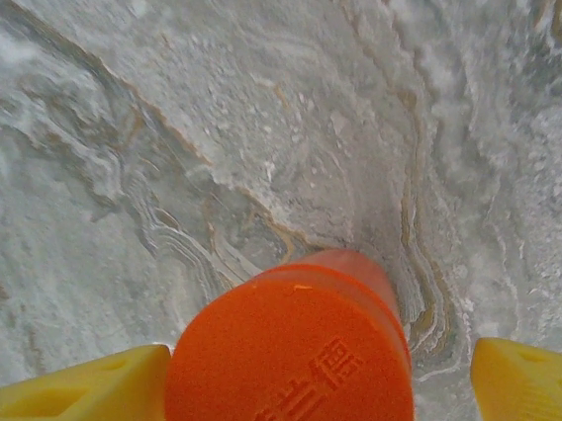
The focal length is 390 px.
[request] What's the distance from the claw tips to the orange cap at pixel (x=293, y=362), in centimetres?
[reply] about 1.9 cm
